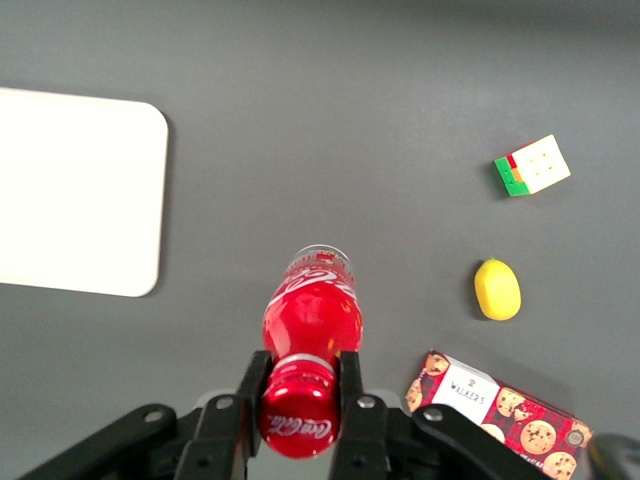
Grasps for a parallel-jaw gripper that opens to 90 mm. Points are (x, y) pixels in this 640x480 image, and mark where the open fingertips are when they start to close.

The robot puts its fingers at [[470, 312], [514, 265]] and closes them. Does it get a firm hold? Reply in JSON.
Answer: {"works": true}

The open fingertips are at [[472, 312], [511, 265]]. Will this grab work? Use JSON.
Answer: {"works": true}

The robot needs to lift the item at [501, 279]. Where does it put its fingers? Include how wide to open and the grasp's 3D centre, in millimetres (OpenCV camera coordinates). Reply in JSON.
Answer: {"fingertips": [[462, 292], [522, 283]], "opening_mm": 83, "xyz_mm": [230, 66, 526]}

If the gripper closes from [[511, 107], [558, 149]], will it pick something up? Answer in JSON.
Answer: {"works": false, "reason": "slips"}

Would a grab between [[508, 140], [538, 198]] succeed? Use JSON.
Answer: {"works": true}

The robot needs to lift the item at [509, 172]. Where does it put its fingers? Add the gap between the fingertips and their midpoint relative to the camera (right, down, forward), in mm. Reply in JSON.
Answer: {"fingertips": [[515, 139], [540, 195]], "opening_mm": 83, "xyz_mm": [269, -96, 507]}

